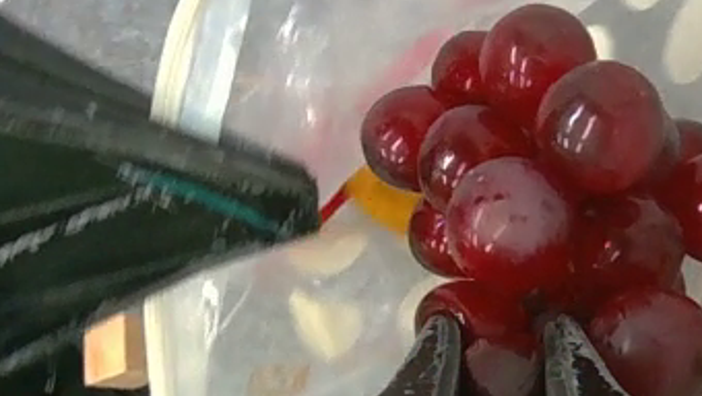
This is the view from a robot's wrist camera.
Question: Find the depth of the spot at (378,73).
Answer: Somewhere near 19.7 cm.

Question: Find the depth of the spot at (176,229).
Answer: Somewhere near 19.1 cm.

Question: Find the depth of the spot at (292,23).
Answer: Somewhere near 18.6 cm.

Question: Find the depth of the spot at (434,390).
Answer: Somewhere near 10.7 cm.

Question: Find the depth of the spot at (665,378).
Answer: Somewhere near 12.2 cm.

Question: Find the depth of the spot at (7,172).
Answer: Somewhere near 17.4 cm.

